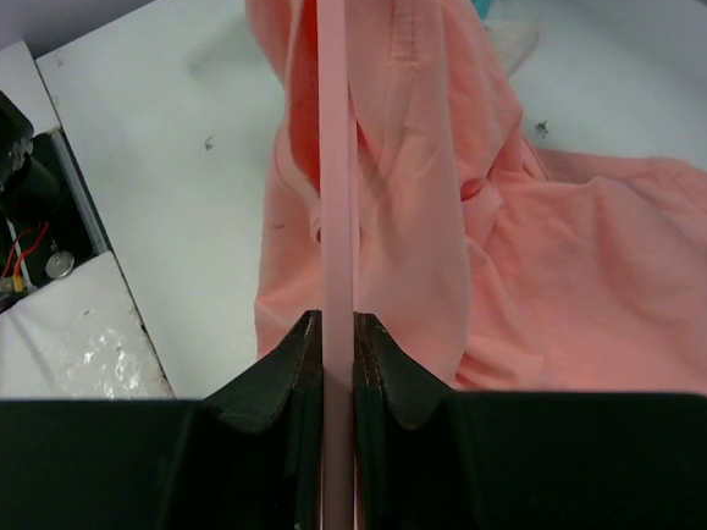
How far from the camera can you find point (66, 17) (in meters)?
0.64

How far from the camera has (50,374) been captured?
0.43 m

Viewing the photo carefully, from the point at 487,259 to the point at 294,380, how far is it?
322mm

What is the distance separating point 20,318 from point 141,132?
23.8cm

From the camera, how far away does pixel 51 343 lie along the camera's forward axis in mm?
445

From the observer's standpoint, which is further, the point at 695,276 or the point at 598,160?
the point at 598,160

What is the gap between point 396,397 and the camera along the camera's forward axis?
78 mm

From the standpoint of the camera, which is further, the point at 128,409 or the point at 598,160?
the point at 598,160

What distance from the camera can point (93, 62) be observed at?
605mm

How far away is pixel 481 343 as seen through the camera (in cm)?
37.5

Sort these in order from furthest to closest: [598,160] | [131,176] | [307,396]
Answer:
1. [131,176]
2. [598,160]
3. [307,396]

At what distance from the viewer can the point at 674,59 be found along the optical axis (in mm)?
517

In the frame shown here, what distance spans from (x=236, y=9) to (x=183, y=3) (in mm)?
81

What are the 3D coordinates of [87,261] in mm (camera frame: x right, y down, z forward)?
(-271, -3, 479)

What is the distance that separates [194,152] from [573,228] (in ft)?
1.29

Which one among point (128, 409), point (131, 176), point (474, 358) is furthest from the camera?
point (131, 176)

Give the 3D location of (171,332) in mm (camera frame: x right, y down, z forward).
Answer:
(-168, 63, 439)

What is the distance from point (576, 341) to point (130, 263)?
1.378 feet

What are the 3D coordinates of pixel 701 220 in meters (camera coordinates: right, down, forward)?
(0.312, -0.040, 0.436)

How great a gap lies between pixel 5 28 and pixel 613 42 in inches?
29.80

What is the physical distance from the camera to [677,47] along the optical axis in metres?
0.52

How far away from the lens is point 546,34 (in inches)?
21.66

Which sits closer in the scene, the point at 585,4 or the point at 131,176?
the point at 131,176
